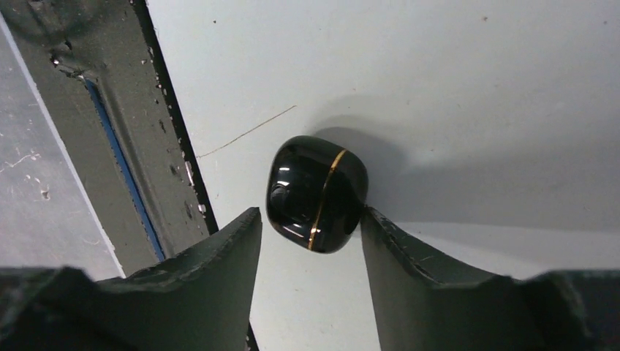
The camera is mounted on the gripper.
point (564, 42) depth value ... 0.095 meters
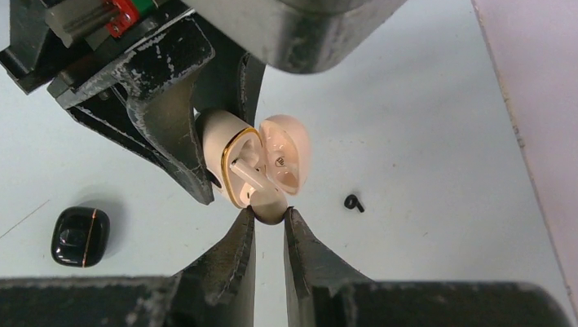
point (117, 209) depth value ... 0.329 meters
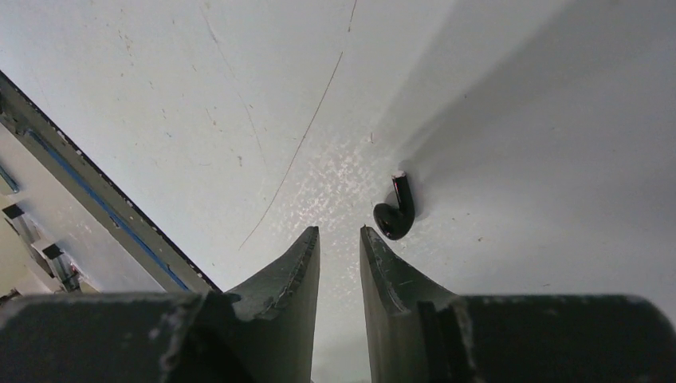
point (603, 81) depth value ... 0.094 meters
